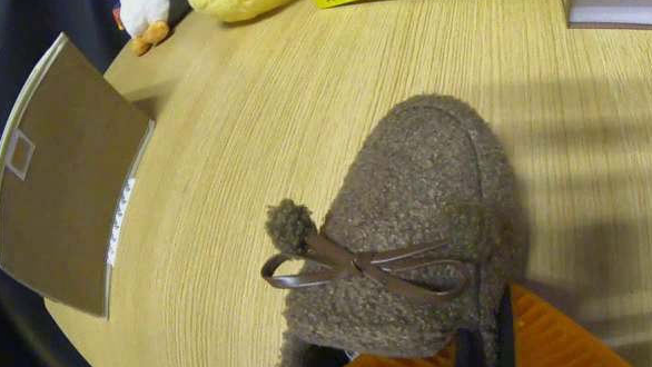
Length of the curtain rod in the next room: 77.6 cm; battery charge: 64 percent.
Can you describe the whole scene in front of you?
You are looking down at a light wood-grain table with a fuzzy brown shoe on it, decorated with a bow and a pom-pom. Something orange shows at the bottom edge by the shoe, and a flat brown object with a pale edge stands at the left. Along the top, parts of a white object with orange feet-like pieces and something yellow are visible.
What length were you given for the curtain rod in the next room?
77.6 cm
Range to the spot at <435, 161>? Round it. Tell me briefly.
The spot at <435, 161> sits about 0.14m away.
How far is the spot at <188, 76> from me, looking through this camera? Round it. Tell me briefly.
It's 0.43m away.
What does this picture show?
A fuzzy brown shoe with a bow sits on a light wood-grain table, with a brown panel-like object on the left and a few partly visible items along the top edge.
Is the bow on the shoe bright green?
No, the bow on the shoe is brown.
